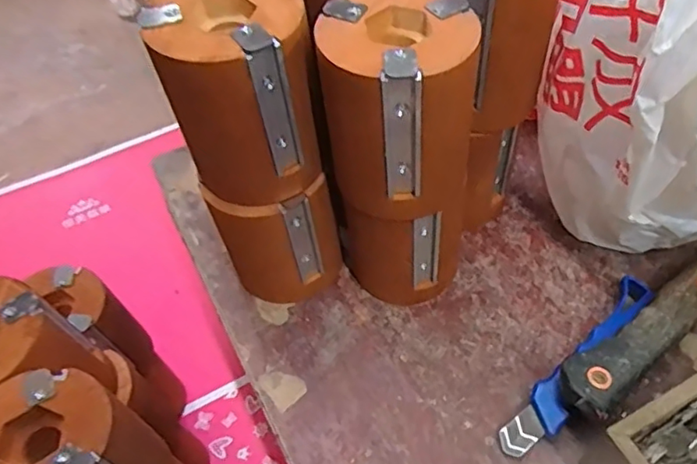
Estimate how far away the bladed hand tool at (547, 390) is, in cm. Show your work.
Edge pixels: (644, 283), (509, 456)
Physical span across the view ≈ 14.5 cm
Apparent span = √((644 − 509)² + (456 − 283)²) = 219 px
Focal length ≈ 580 px
Distance from the camera = focal length × physical span / apparent span = 580 × 14.5 / 219 = 38.4 cm
